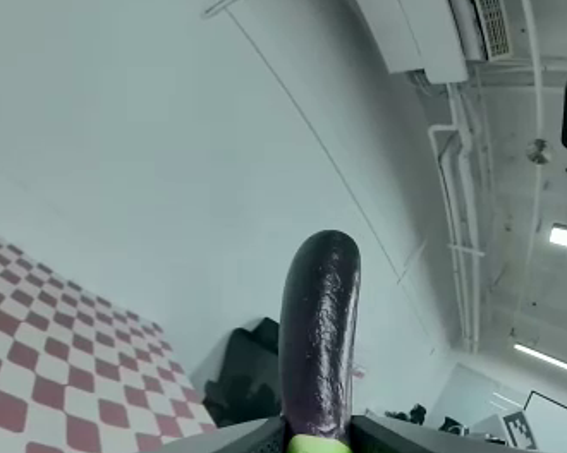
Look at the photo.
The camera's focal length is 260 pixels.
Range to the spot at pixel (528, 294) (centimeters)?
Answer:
It's about 287.1 centimeters away.
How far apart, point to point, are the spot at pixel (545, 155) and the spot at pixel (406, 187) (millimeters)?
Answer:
The distance is about 1164 millimeters.
